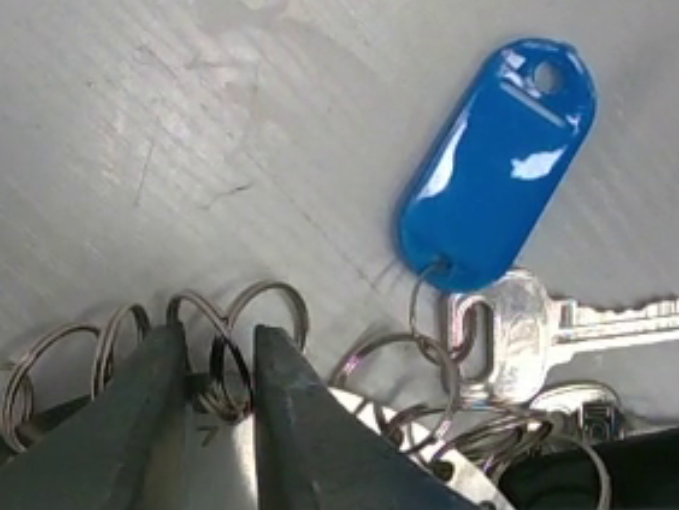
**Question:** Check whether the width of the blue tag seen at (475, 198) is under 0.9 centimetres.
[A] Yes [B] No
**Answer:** [B]

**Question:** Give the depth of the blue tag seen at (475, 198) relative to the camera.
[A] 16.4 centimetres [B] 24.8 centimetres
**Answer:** [A]

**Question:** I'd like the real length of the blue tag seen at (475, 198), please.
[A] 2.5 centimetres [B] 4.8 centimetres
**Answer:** [B]

